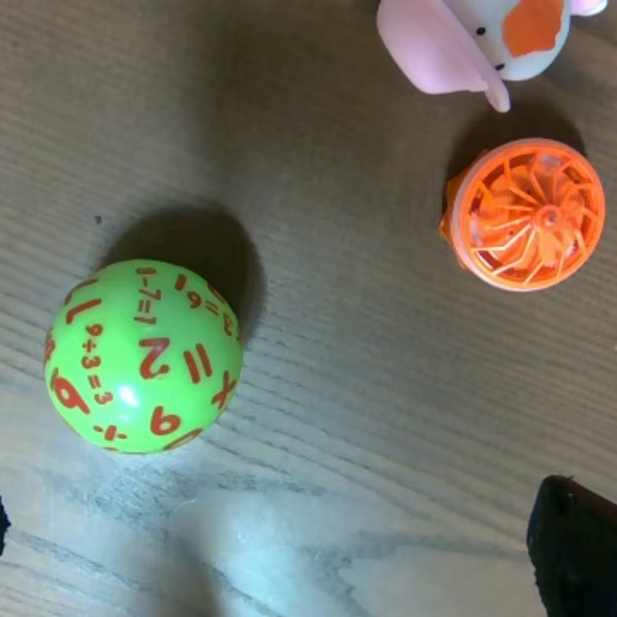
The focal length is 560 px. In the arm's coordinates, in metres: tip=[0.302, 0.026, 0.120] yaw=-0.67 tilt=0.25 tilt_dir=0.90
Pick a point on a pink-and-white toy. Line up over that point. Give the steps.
Pink-and-white toy: at (467, 43)
Spot straight below the gripper: (254, 326)
Offset right in the picture ≈ 0.061 m
Offset up in the picture ≈ 0.095 m
Picture right, in the arm's axes = (cos(yaw), sin(yaw)) = (cos(-0.67), sin(-0.67)) = (0.784, -0.621)
Picture up, in the arm's axes = (-sin(yaw), cos(yaw)) = (0.621, 0.784)
Move = offset right × picture right + offset up × picture up = 0.061 × (0.784, -0.621) + 0.095 × (0.621, 0.784) = (0.107, 0.037) m
Goal = tip + move = (0.302, 0.026) + (0.107, 0.037) = (0.409, 0.063) m
Distance to move = √(0.107² + 0.037²) = 0.113 m
Already lined up (within 0.02 m)? 0.113 ≥ 0.02, so no
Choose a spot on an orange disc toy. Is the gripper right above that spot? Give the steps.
Orange disc toy: at (523, 216)
Spot straight below the gripper: (254, 326)
Offset right in the picture ≈ 0.090 m
Offset up in the picture ≈ 0.046 m
Picture right, in the arm's axes = (cos(yaw), sin(yaw)) = (cos(-0.67), sin(-0.67)) = (0.784, -0.621)
Picture up, in the arm's axes = (-sin(yaw), cos(yaw)) = (0.621, 0.784)
Move = offset right × picture right + offset up × picture up = 0.090 × (0.784, -0.621) + 0.046 × (0.621, 0.784) = (0.099, -0.020) m
Goal = tip + move = (0.302, 0.026) + (0.099, -0.020) = (0.401, 0.006) m
Distance to move = √(0.099² + (-0.020)²) = 0.101 m
Lined up (within 0.02 m)? 0.101 ≥ 0.02, so no
